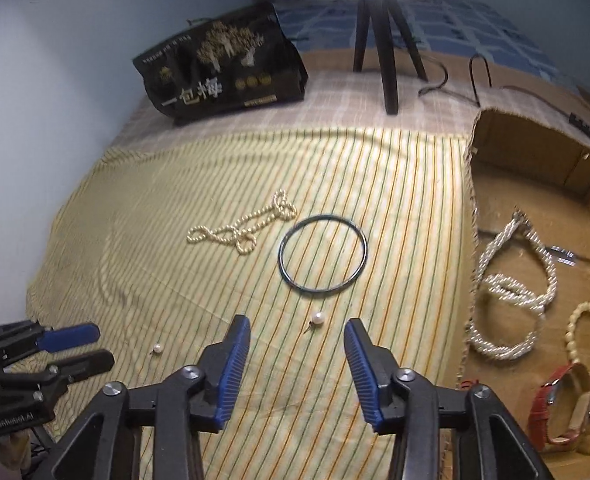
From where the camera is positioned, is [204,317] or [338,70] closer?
[204,317]

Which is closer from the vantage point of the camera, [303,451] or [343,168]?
[303,451]

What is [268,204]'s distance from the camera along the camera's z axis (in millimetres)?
252

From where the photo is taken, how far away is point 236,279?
218 millimetres

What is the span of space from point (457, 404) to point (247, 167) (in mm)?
280

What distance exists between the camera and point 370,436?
13.6 centimetres

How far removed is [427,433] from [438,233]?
175 millimetres

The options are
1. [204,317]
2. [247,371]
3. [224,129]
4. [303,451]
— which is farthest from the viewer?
[224,129]

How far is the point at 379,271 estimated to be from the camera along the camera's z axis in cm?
19.0

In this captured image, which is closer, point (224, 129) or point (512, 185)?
point (512, 185)

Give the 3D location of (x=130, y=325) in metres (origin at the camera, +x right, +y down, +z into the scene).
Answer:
(-0.167, 0.085, 0.226)

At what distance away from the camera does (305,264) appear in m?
0.209

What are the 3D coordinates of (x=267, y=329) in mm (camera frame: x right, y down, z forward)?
(-21, 67, 191)

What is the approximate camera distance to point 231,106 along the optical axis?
1.153ft

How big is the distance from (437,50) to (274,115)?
1.235 ft

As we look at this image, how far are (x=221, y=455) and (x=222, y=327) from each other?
4.16 inches

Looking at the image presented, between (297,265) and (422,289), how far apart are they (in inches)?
3.83

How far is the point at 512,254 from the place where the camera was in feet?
0.525

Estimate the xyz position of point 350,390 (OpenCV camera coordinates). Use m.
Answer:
(0.037, 0.099, 0.155)

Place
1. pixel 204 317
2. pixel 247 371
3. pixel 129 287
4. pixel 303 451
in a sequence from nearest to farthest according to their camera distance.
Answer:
pixel 303 451, pixel 247 371, pixel 204 317, pixel 129 287

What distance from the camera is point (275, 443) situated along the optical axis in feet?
0.483

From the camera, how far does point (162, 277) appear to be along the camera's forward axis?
0.243 meters
